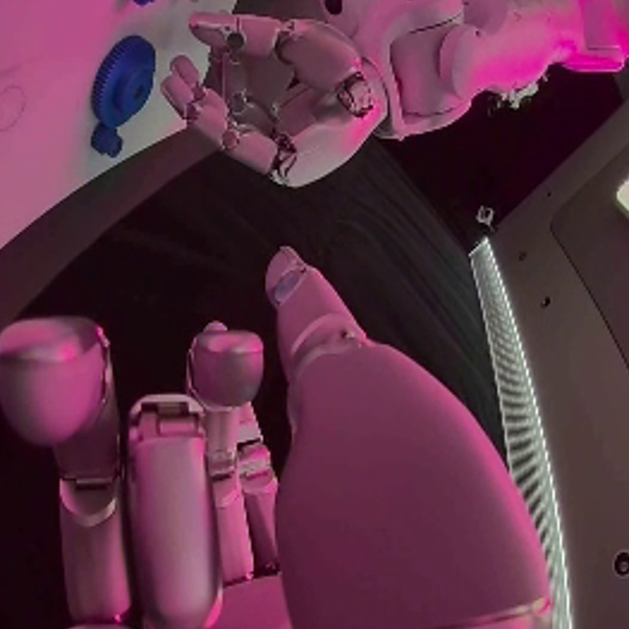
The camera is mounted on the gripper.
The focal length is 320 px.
distance camera point (491, 328)
Answer in a sentence. Answer: It's about 2.43 meters away.
From the camera's point of view, is point (560, 517) or point (532, 414) farther away? Answer in a sentence. Answer: It's point (532, 414).
closer to camera: point (498, 321) or point (58, 178)? Answer in a sentence. Answer: Point (58, 178) is the nearer one.
What's the camera's distance to point (446, 338)? Answer in a sentence. Answer: The depth is 1.67 meters.
So how far away from us is point (541, 505) in this picture? Tell me briefly. Answer: Approximately 1.36 meters.
